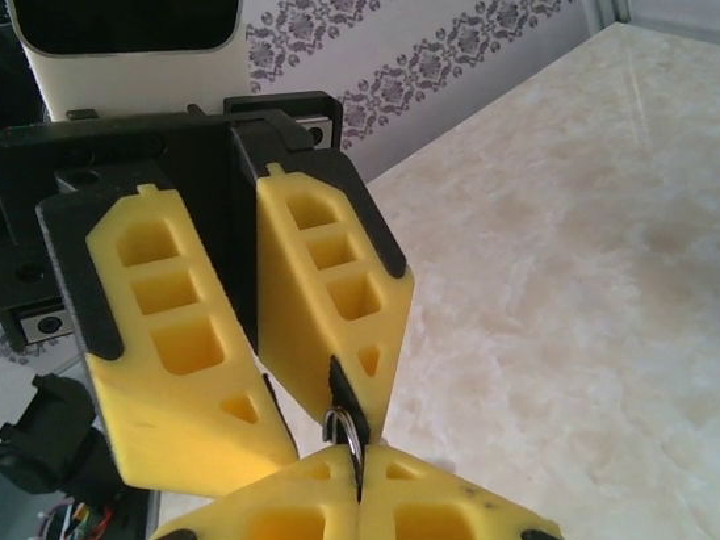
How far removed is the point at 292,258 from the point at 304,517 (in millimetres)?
55

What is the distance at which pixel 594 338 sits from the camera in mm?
374

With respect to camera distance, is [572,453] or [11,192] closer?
[11,192]

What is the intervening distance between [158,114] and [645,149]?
0.476 meters

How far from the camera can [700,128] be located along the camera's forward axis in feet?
1.517

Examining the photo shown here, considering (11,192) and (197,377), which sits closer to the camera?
(197,377)

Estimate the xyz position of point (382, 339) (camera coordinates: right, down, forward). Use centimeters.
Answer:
(0.5, 1.4, 10.5)

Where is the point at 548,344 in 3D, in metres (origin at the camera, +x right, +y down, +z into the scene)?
(0.142, 0.057, 0.389)

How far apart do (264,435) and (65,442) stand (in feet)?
1.494

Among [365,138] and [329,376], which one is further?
[365,138]

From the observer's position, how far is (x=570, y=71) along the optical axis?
2.096ft

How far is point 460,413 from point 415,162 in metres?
0.382

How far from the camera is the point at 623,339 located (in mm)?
361

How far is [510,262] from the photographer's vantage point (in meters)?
0.470

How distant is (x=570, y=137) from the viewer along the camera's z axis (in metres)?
0.548

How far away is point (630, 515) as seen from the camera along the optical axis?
28.6cm

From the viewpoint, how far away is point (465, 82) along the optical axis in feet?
2.355

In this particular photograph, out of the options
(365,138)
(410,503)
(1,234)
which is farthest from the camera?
(365,138)

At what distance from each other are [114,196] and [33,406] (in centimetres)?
43.0

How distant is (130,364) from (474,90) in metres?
0.724

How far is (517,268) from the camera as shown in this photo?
45.9cm

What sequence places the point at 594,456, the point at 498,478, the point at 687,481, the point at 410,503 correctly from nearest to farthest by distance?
1. the point at 410,503
2. the point at 687,481
3. the point at 594,456
4. the point at 498,478

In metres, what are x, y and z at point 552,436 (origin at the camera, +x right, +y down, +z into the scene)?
(0.127, 0.111, 0.339)
